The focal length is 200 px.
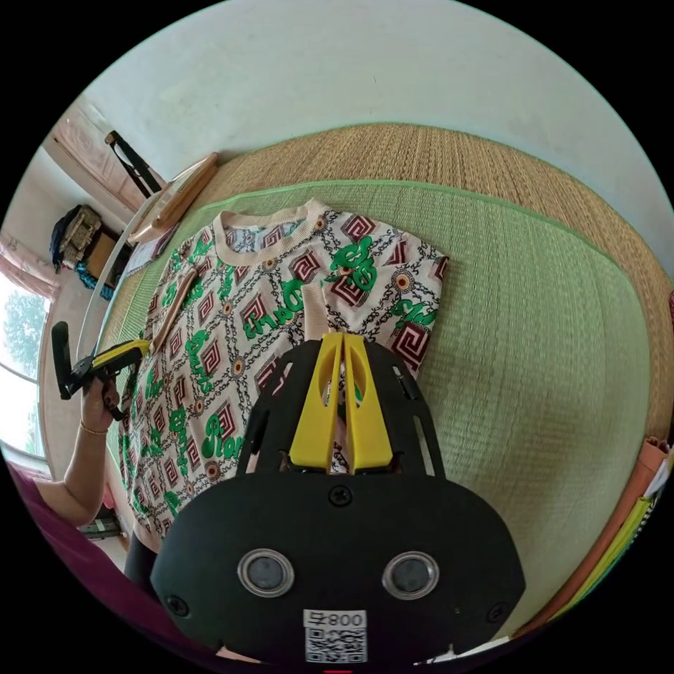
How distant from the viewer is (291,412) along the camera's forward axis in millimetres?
73

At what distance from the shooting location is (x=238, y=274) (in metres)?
0.279

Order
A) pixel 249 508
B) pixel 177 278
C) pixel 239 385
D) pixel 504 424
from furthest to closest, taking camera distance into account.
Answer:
pixel 177 278
pixel 239 385
pixel 504 424
pixel 249 508

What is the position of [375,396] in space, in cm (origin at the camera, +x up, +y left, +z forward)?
(-2.4, -1.6, 8.0)

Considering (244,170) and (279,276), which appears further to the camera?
(244,170)

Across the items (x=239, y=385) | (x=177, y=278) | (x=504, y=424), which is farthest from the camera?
(x=177, y=278)

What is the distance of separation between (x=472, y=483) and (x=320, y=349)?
0.628ft

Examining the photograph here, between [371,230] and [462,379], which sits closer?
[462,379]

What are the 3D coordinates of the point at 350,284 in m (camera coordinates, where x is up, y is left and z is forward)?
(0.060, -0.015, 0.223)

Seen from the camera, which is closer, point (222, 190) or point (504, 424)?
point (504, 424)

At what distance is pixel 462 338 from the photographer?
0.176 m

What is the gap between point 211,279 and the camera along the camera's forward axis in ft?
0.986

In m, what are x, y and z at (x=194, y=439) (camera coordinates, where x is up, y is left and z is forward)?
(-0.148, 0.208, 0.225)

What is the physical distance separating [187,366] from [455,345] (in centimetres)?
36.8

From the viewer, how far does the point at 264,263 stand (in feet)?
0.883

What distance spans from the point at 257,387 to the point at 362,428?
0.601 feet

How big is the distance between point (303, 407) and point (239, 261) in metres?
0.296

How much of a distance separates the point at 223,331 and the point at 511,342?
35.5 cm

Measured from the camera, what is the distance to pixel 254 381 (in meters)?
0.224

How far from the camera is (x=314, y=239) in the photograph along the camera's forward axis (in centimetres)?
25.6

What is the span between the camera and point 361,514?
0.128ft

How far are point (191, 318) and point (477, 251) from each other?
43.5cm

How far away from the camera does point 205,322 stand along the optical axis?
0.277 meters
